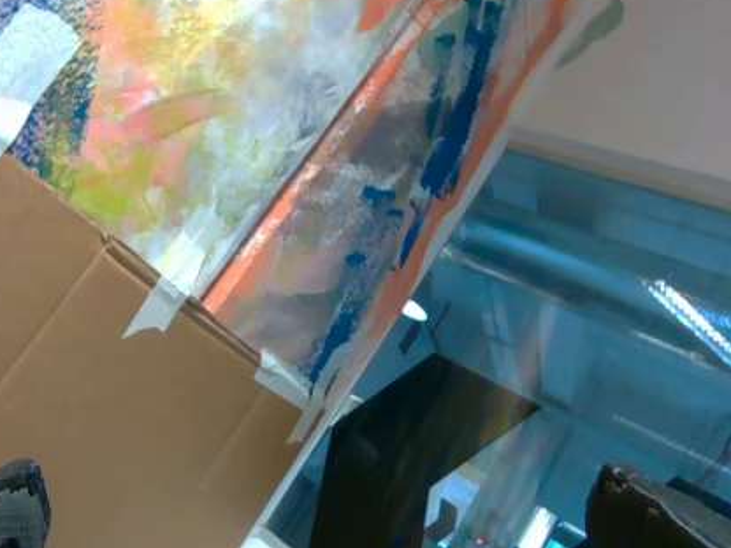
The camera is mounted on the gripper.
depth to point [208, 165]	60.7cm
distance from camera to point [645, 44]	113.7cm
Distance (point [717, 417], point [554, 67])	71.0cm
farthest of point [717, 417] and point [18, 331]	Point [717, 417]
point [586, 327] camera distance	107.2cm
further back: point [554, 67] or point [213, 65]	Point [554, 67]
